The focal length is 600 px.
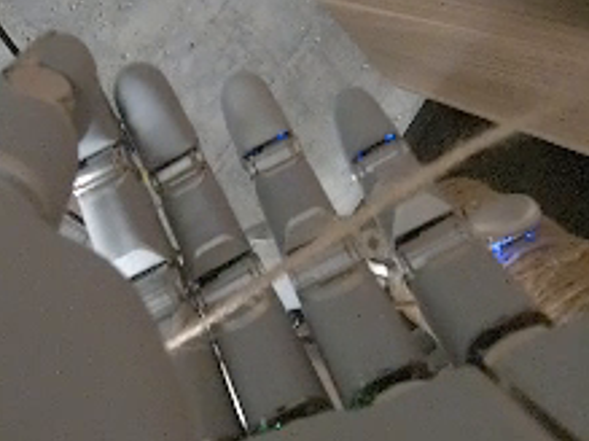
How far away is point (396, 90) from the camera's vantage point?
937mm

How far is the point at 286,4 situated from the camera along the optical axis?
0.826 metres

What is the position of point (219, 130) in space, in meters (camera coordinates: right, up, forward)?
(-0.109, 0.113, 0.839)

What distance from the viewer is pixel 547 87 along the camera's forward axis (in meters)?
0.603

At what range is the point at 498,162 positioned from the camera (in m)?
0.771

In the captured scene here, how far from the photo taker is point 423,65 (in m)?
0.777

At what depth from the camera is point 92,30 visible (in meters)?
0.715

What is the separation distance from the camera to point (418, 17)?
0.673m

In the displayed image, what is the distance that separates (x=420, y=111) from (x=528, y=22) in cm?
38.9

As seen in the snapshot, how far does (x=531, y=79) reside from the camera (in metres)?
0.614

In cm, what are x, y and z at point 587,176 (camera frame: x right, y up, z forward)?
(30.3, 3.9, 68.0)

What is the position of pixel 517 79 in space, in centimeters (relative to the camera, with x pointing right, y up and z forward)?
(21.3, 12.4, 63.2)

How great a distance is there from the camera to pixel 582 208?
66.7cm
